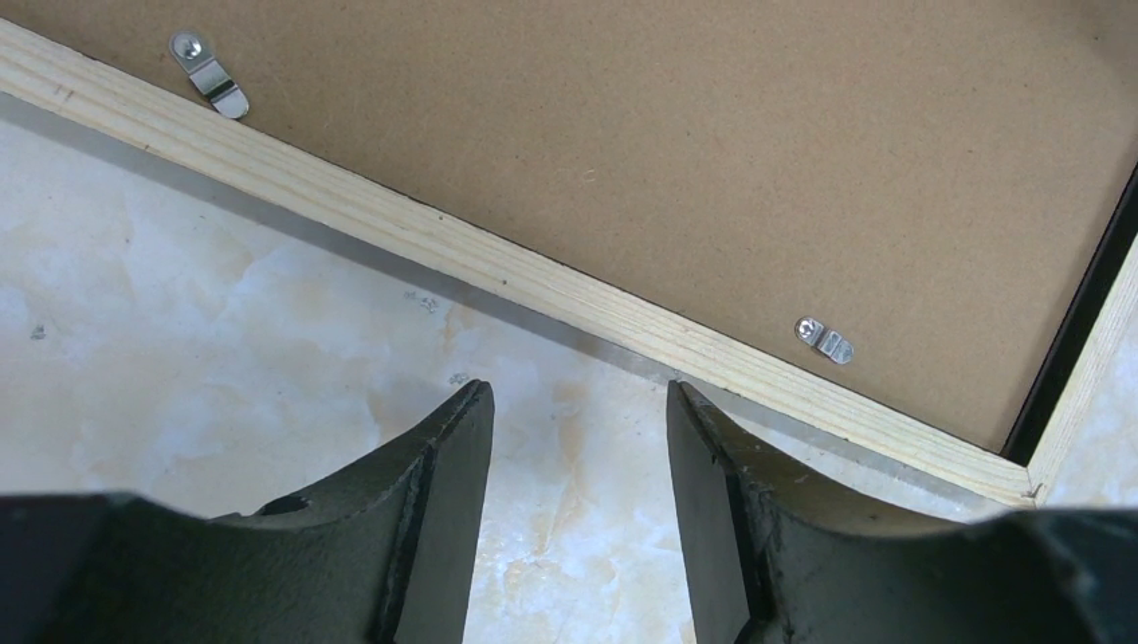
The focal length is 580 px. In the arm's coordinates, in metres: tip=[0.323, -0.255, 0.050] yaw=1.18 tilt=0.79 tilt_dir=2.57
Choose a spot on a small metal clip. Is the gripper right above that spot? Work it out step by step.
Small metal clip: at (823, 338)
Where the gripper would land: (558, 373)
Error right in the picture ~ 0.085 m
Error up in the picture ~ 0.011 m
Picture right, in the arm's axes = (cos(yaw), sin(yaw)) = (cos(1.18), sin(1.18)) = (0.381, 0.925)
Picture up, in the arm's axes = (-sin(yaw), cos(yaw)) = (-0.925, 0.381)
Move = error right * picture right + error up * picture up = 0.085 * (0.381, 0.925) + 0.011 * (-0.925, 0.381) = (0.022, 0.083) m
Goal = tip + move = (0.323, -0.255) + (0.022, 0.083) = (0.345, -0.172) m
Distance to move = sqrt(0.022**2 + 0.083**2) = 0.086 m
Lined up (within 0.02 m)? 0.086 >= 0.02, so no
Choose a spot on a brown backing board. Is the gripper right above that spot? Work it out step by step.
Brown backing board: at (835, 161)
Where the gripper would land: (558, 373)
Error right in the picture ~ 0.086 m
Error up in the picture ~ 0.068 m
Picture right, in the arm's axes = (cos(yaw), sin(yaw)) = (cos(1.18), sin(1.18)) = (0.381, 0.925)
Picture up, in the arm's axes = (-sin(yaw), cos(yaw)) = (-0.925, 0.381)
Move = error right * picture right + error up * picture up = 0.086 * (0.381, 0.925) + 0.068 * (-0.925, 0.381) = (-0.030, 0.105) m
Goal = tip + move = (0.323, -0.255) + (-0.030, 0.105) = (0.293, -0.150) m
Distance to move = sqrt((-0.030)**2 + 0.105**2) = 0.109 m
Lined up (within 0.02 m)? 0.109 >= 0.02, so no
